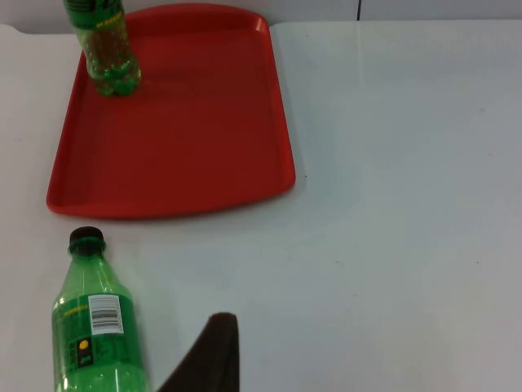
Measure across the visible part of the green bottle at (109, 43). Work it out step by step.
Physical size: about 5.4 cm
Edges: (83, 51), (128, 38)
Size in pixels = sqrt((128 - 83)^2 + (51 - 38)^2) = 47 px
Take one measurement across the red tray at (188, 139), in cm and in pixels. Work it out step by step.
Physical size: about 26.0 cm
Edges: (62, 129), (280, 93)
Size in pixels = sqrt((280 - 62)^2 + (129 - 93)^2) = 221 px
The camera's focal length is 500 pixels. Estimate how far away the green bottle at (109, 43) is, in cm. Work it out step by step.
Distance from the camera = focal length * physical size / size in pixels = 500 * 5.4 / 47 = 57.4 cm
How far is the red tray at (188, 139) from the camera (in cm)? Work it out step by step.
Distance from the camera = focal length * physical size / size in pixels = 500 * 26.0 / 221 = 58.8 cm
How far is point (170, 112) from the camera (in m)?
0.61
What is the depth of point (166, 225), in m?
0.50
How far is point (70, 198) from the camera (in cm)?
52.6
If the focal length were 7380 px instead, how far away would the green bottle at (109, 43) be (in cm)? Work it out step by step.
Distance from the camera = focal length * physical size / size in pixels = 7380 * 5.4 / 47 = 847.9 cm
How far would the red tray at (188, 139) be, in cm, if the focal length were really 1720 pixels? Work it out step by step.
Distance from the camera = focal length * physical size / size in pixels = 1720 * 26.0 / 221 = 202.4 cm
